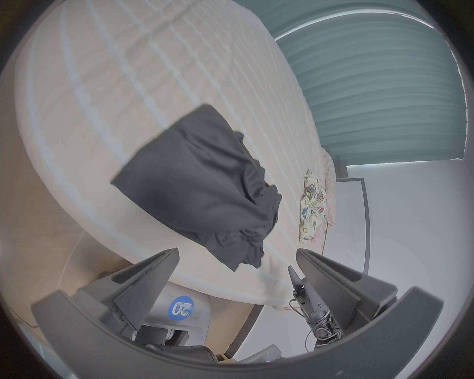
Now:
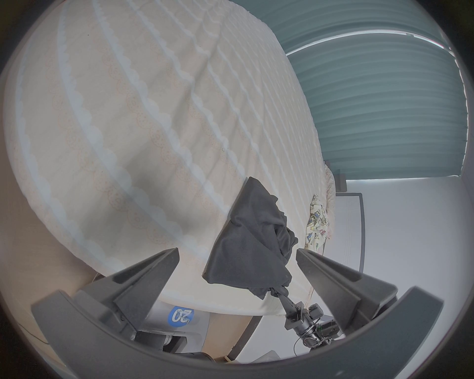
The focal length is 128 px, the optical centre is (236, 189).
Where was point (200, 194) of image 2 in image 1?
[137, 104]
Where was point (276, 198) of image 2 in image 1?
[242, 137]
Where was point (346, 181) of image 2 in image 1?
[347, 167]
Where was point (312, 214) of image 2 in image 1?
[306, 188]
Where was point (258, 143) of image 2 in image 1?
[220, 84]
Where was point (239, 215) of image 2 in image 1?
[179, 129]
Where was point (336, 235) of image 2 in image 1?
[338, 221]
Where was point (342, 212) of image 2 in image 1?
[343, 197]
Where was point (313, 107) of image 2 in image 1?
[306, 90]
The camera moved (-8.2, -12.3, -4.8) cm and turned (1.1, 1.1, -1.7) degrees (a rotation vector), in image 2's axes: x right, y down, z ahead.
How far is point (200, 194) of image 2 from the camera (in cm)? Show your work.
Match in image 1: (137, 104)
Lens distortion: too large to triangulate
Estimated depth ~ 17.2 cm
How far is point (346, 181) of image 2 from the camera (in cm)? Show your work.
Match in image 1: (347, 167)
Lens distortion: too large to triangulate
Estimated depth ~ 155.4 cm
